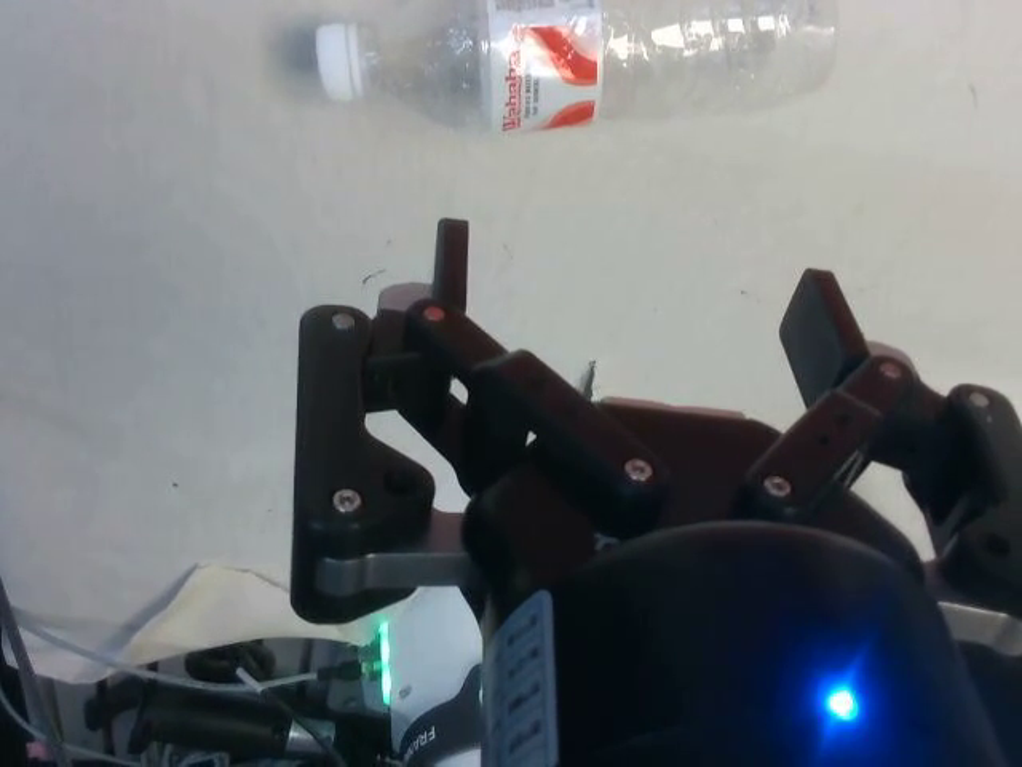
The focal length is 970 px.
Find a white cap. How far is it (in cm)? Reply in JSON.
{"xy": [339, 59], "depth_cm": 41.9}
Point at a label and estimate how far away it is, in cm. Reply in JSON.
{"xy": [545, 83], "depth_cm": 41.8}
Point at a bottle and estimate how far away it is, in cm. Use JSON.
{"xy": [495, 64], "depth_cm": 41.0}
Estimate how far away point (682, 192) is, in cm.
54.2
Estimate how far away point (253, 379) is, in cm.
59.4
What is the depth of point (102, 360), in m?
0.568
